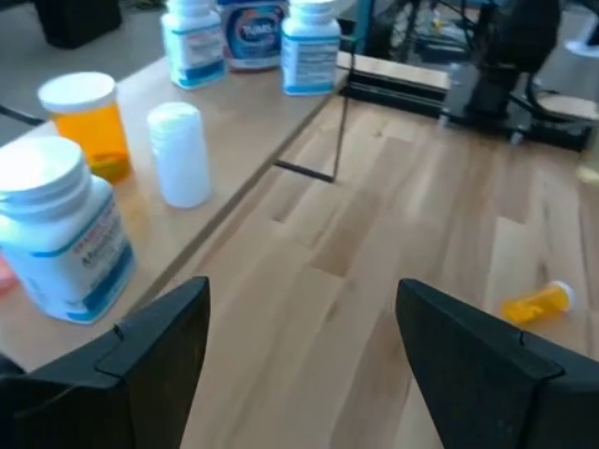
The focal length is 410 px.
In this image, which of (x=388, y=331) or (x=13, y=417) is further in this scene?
(x=388, y=331)

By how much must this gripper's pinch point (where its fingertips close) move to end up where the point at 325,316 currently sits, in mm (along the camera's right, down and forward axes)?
(20, 67, 273)

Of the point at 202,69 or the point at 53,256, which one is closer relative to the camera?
the point at 53,256

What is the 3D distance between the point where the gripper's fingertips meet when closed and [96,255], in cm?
12.2

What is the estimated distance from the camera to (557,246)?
46.6cm

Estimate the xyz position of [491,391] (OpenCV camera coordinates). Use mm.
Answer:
(33, 29, 71)

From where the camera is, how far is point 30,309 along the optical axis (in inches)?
7.97

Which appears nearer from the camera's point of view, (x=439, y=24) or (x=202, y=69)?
(x=202, y=69)

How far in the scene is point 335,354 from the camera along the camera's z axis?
1.163 ft

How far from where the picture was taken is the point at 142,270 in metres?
0.225

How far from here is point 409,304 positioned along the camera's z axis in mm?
100

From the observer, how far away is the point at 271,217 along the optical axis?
18.90 inches

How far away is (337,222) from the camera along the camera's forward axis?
478 mm

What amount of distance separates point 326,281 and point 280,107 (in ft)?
0.577

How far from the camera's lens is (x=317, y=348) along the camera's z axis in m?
0.358

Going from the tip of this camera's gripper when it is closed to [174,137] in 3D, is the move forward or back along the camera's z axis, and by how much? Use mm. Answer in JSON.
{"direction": "forward", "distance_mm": 122}

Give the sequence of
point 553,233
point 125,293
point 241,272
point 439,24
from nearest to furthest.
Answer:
point 125,293 → point 241,272 → point 553,233 → point 439,24

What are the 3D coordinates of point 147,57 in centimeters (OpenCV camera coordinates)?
(-108.8, -119.5, 283.2)

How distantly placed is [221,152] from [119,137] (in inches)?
3.00

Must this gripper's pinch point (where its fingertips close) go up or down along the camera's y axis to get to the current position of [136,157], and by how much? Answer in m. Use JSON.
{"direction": "up", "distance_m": 0.071}

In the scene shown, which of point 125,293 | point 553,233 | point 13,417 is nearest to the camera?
point 13,417

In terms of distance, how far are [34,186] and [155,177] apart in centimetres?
13.8

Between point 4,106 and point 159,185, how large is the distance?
8.782 feet

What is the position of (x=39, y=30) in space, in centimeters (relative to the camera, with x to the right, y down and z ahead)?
(-212.2, -158.5, 315.2)

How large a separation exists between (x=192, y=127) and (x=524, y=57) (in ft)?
1.736

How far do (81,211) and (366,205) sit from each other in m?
0.378

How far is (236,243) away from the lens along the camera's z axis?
446 mm
